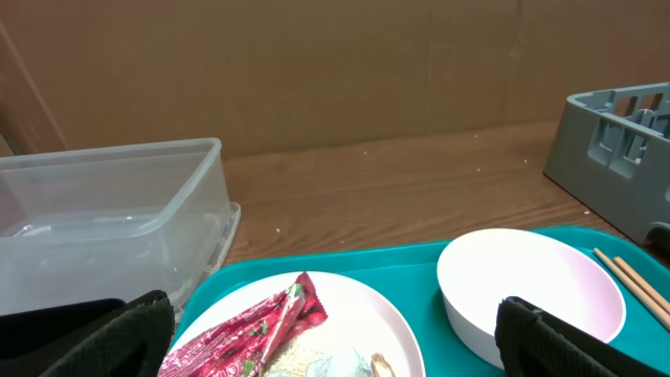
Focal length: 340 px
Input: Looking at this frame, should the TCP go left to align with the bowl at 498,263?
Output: No.
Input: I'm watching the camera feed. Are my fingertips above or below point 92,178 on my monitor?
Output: Below.
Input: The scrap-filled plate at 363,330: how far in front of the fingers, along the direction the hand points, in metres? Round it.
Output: 0.12 metres.
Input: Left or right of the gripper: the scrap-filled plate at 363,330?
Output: Right.
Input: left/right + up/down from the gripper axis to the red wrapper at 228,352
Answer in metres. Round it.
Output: 0.07 metres to the left / 0.13 metres down.
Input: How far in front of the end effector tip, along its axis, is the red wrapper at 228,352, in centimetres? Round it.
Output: 9 centimetres.
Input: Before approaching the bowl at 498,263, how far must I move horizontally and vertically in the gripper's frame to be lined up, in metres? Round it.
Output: 0.14 metres to the right / 0.11 metres down.
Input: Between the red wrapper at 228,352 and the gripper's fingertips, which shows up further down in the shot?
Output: The red wrapper at 228,352.
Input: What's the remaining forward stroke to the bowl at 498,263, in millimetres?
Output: 166 millimetres.
